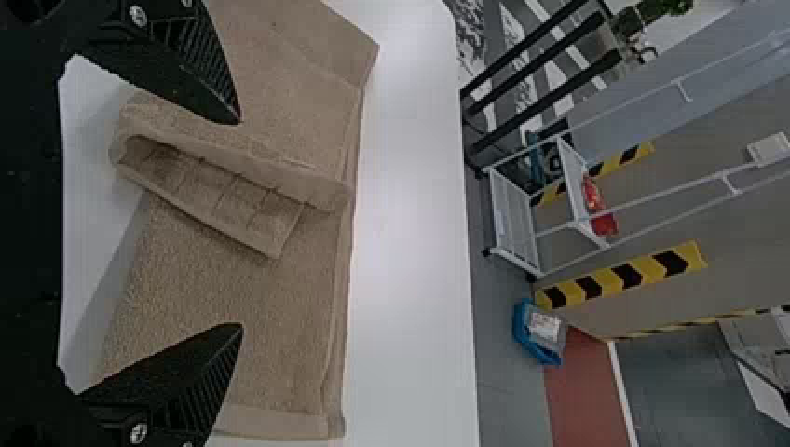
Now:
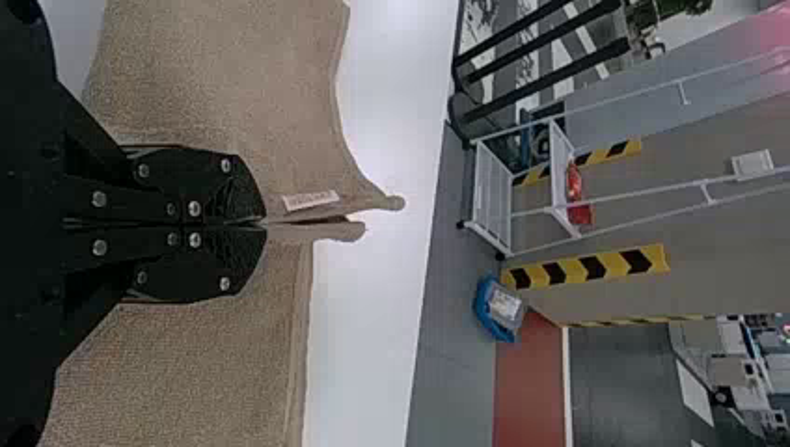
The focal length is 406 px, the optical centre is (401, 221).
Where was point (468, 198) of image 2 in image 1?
[489, 225]
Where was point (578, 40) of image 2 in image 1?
[570, 58]
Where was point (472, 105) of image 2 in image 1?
[478, 135]
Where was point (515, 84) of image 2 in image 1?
[516, 109]
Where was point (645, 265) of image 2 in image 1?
[681, 265]
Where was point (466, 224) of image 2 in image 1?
[492, 251]
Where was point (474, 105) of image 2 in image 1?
[480, 135]
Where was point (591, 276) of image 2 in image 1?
[627, 285]
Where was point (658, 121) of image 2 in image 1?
[665, 122]
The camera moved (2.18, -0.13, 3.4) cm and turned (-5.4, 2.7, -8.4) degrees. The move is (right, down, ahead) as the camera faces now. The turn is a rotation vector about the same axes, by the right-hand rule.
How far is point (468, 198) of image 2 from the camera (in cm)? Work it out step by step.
In image 1: (489, 225)
Lens distortion: small
Without the rotation = (489, 225) rotated by (5.4, -2.7, 8.4) degrees = (471, 198)
Shift in x = 471 - 468 = 3 px, too small to triangulate
Estimated depth ≈ 218.5 cm
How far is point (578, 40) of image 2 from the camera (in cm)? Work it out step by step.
In image 1: (570, 58)
Lens distortion: small
Without the rotation = (570, 58) rotated by (5.4, -2.7, 8.4) degrees = (579, 42)
Shift in y = 42 - 40 = 2 px, too small to triangulate
Estimated depth ≈ 500.0 cm
